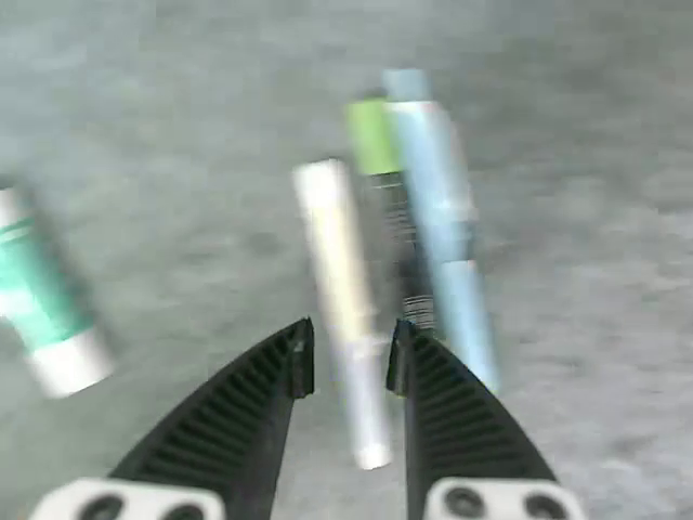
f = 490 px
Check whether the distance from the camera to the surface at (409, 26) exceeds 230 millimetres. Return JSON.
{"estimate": false}
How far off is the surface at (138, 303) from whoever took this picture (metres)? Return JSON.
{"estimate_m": 0.202}
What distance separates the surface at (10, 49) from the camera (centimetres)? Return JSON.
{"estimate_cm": 16.9}
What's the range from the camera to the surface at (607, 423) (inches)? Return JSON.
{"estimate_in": 9.0}
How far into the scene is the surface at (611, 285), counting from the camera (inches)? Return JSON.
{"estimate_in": 8.0}
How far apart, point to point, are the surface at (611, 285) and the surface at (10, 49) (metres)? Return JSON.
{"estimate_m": 0.245}
